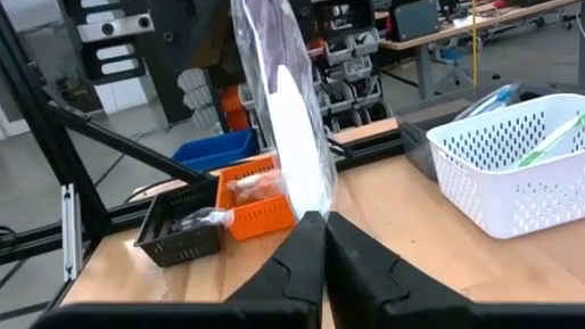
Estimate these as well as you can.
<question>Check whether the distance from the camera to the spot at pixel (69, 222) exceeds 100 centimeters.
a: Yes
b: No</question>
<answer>b</answer>
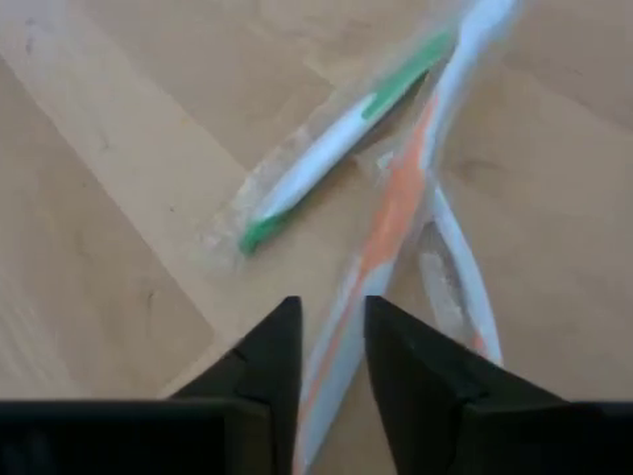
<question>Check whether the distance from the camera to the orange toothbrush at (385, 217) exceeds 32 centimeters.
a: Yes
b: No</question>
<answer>b</answer>
